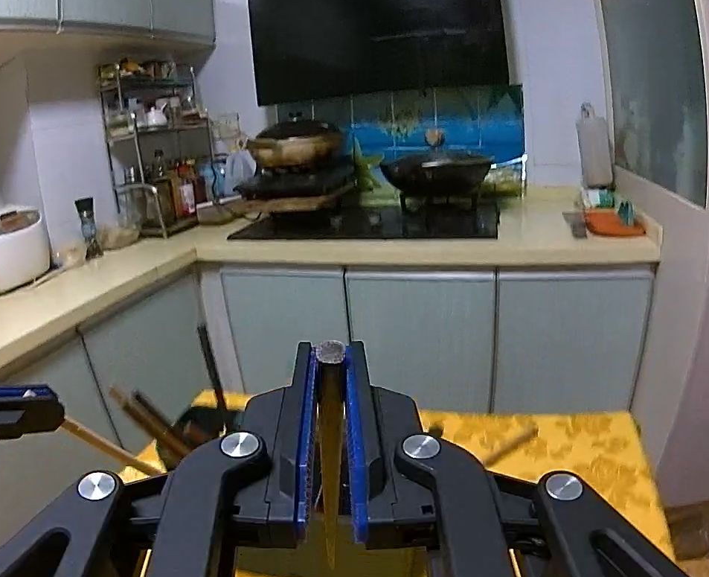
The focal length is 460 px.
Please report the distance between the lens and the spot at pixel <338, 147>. 1.32 m
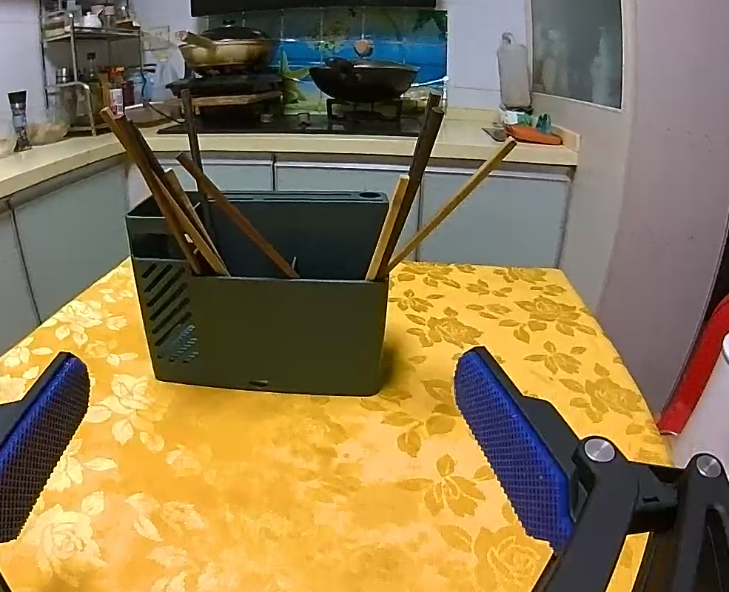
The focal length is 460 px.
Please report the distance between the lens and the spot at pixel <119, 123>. 0.24 m
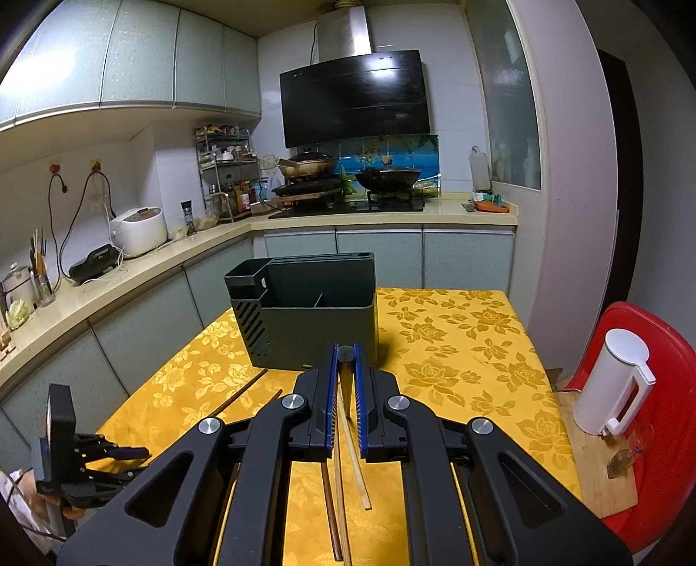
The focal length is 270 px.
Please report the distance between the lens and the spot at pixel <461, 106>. 1.17 m
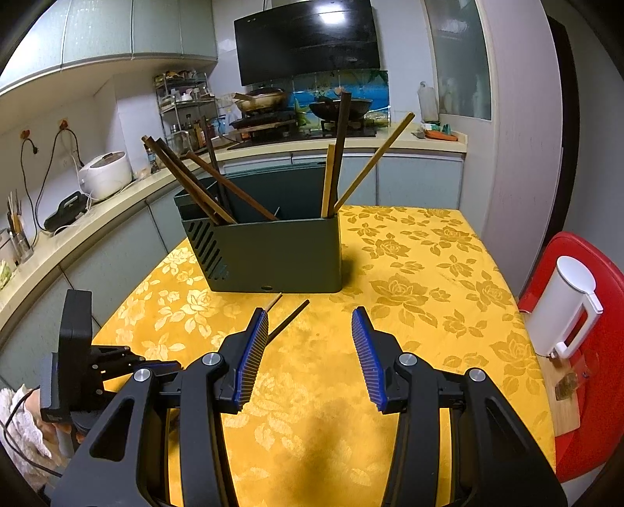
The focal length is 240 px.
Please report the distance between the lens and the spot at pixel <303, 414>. 0.19 m
